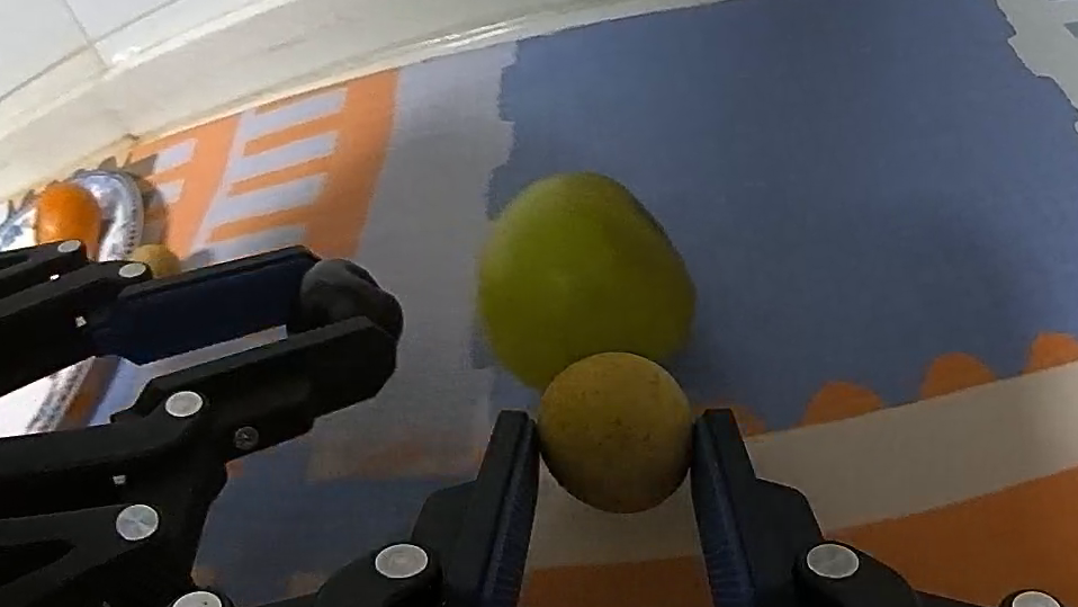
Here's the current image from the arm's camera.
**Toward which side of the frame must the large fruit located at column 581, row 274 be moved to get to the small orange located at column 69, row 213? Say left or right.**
left

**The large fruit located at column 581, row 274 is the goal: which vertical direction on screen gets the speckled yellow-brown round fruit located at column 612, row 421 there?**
up

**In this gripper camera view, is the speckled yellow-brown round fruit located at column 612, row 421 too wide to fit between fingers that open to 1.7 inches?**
no

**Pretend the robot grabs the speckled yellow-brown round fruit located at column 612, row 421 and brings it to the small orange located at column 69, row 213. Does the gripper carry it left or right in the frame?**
left

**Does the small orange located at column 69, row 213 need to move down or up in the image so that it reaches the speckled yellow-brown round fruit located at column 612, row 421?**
down

